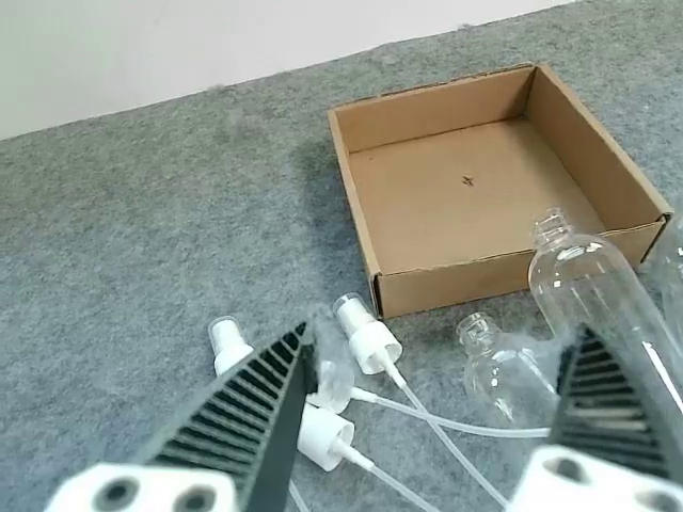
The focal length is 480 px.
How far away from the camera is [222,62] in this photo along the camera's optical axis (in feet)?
1.412

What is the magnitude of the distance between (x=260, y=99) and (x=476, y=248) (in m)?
0.242

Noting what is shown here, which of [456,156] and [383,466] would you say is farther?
[456,156]

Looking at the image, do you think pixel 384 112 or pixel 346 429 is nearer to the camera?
pixel 346 429

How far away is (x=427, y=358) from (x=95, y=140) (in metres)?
0.340

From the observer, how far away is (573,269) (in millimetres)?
212

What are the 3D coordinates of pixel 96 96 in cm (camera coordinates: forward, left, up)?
(43.0, 21.7, 14.2)

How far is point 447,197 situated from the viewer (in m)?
0.313

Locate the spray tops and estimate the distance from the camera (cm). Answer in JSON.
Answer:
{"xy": [362, 324], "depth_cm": 24.5}

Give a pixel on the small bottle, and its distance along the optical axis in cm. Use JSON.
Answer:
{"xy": [502, 372], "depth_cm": 23.6}

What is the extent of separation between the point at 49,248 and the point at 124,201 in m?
0.059

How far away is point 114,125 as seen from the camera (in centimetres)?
42.8

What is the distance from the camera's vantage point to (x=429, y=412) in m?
0.230

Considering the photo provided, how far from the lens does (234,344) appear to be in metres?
0.250

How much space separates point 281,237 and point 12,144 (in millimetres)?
291

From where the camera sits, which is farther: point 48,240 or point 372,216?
point 48,240

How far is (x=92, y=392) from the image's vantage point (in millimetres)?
261

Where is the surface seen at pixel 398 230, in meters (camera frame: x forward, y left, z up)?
(0.301, -0.036, 0.016)

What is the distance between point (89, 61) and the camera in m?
0.408
